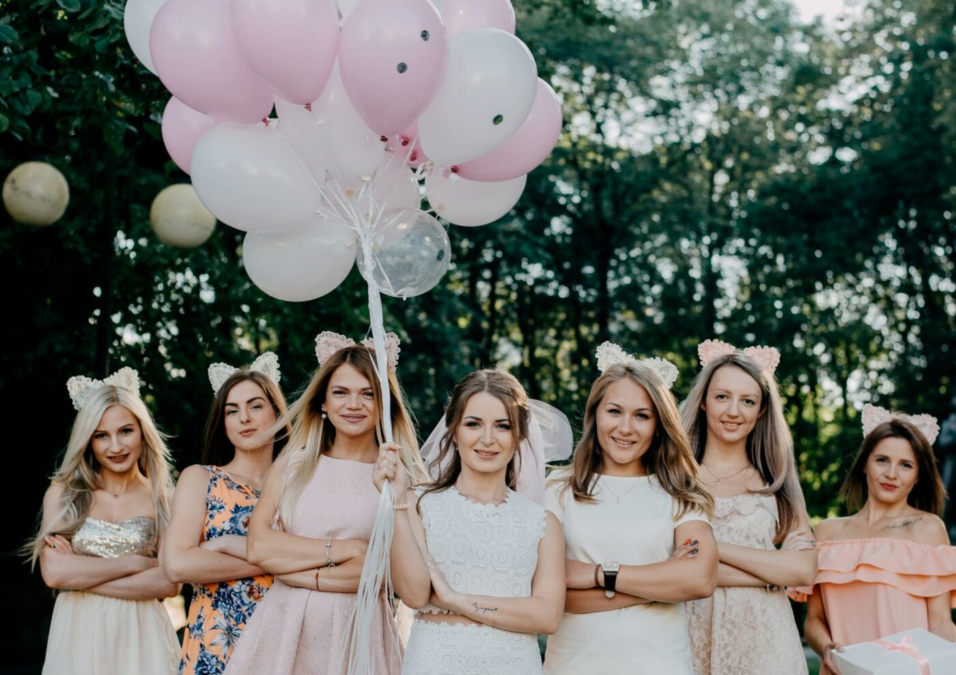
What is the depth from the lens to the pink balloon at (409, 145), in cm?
390.2
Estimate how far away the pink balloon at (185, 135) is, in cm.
411.3
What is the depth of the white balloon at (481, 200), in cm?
418.8
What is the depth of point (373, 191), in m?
3.938
